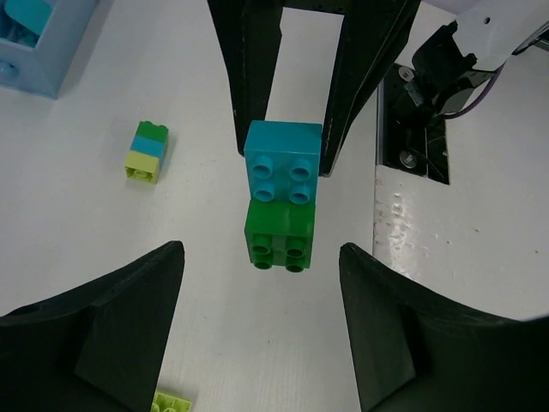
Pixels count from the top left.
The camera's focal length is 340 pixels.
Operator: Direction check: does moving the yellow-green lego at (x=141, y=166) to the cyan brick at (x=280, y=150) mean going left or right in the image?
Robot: right
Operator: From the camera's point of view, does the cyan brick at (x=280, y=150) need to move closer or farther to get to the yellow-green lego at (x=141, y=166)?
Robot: farther
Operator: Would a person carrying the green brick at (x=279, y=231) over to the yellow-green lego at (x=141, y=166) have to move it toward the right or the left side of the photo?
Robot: left
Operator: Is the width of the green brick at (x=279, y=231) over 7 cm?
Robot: No.
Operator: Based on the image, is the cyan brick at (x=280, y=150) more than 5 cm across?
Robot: No.
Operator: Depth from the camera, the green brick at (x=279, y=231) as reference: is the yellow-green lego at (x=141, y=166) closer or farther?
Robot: farther
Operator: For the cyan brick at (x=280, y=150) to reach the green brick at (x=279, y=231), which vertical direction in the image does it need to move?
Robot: down
